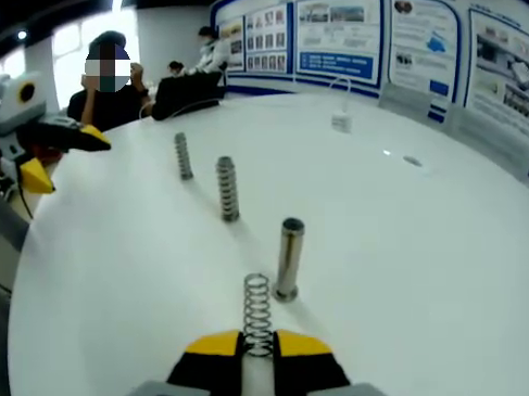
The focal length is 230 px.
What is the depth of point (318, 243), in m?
0.179
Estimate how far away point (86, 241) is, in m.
0.180
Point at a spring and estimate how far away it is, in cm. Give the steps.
Pixel: (255, 311)
Edge pixels: (243, 315), (271, 315)
Size in pixels = 271 - 243 = 28 px
Physical size ~ 1.7 cm
Distance = focal length * physical size / size in pixels = 230 * 1.7 / 28 = 14.0 cm
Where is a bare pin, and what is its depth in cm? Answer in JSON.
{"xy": [287, 258], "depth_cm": 11.6}
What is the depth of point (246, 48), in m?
2.855
